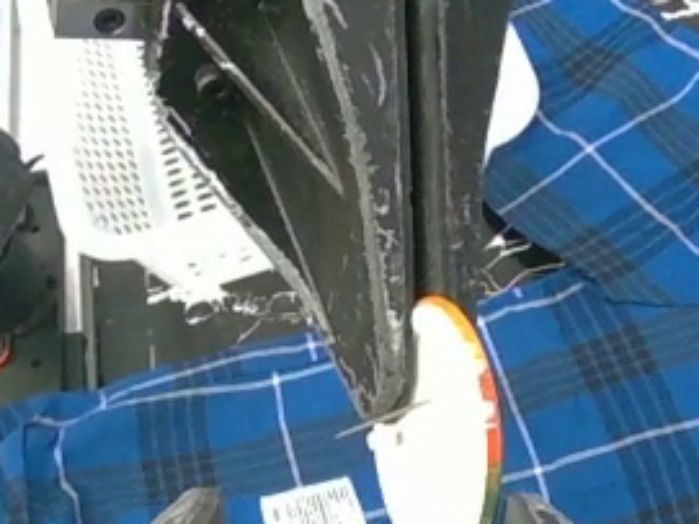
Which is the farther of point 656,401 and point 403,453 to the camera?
point 656,401

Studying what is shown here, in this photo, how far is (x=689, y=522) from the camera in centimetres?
48.4

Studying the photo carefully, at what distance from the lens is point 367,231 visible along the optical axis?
6.17 inches

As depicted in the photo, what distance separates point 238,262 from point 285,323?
47 millimetres

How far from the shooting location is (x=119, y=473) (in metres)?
0.551

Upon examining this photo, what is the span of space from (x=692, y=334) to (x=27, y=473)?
363mm

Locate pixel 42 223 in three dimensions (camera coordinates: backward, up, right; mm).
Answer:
(-673, 24, -201)

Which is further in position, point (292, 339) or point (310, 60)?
point (292, 339)

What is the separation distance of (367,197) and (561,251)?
451mm

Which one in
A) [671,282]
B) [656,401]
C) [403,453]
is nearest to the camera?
[403,453]

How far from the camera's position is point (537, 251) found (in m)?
0.612

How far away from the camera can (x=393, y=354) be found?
0.158m

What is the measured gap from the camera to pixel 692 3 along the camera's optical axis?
0.708 meters

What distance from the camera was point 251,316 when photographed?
2.025 ft

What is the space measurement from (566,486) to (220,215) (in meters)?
0.225

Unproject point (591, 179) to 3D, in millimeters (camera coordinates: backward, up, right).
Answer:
(-616, 49, 146)

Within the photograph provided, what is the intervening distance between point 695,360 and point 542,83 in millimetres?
229

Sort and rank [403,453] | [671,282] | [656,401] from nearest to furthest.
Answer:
[403,453], [656,401], [671,282]

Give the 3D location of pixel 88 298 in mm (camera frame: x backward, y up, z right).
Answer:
(-645, -24, -165)

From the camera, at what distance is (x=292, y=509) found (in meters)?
0.527

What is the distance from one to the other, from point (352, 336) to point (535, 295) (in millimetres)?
431

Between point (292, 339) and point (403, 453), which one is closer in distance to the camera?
point (403, 453)

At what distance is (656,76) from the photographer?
66.2cm
